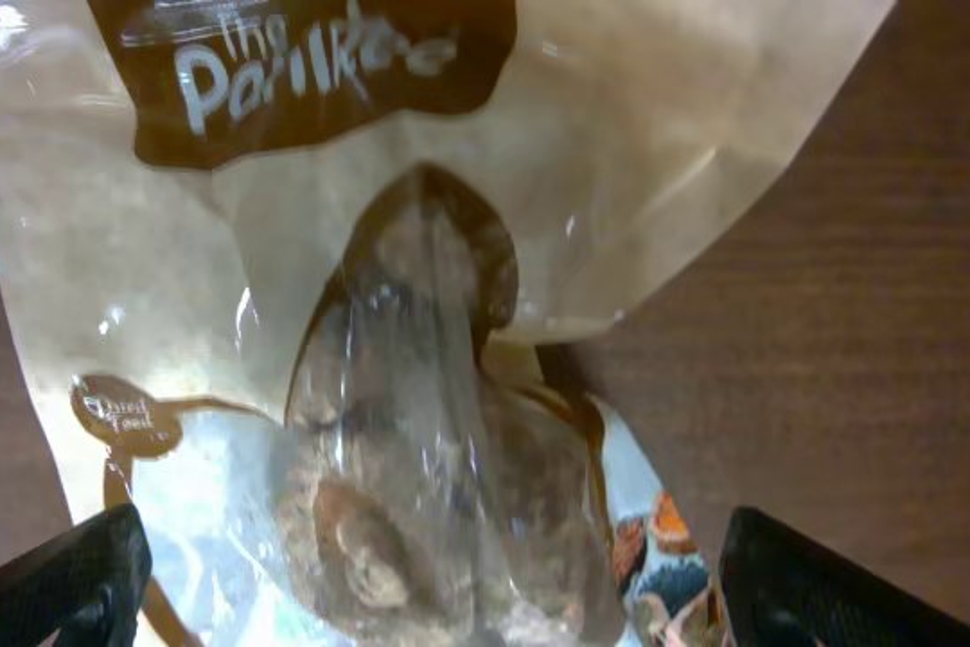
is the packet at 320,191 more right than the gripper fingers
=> No.
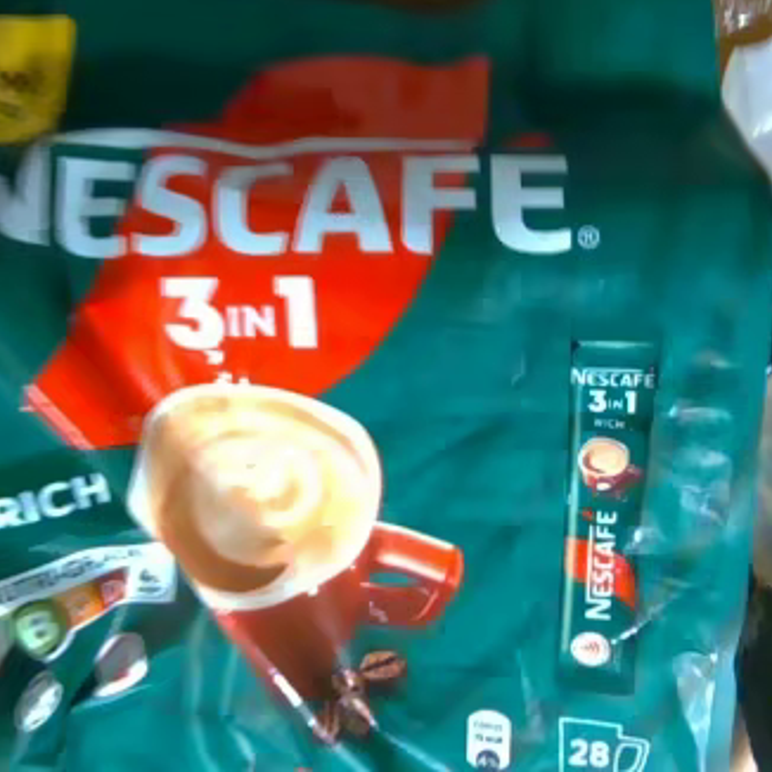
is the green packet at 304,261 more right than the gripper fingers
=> No.
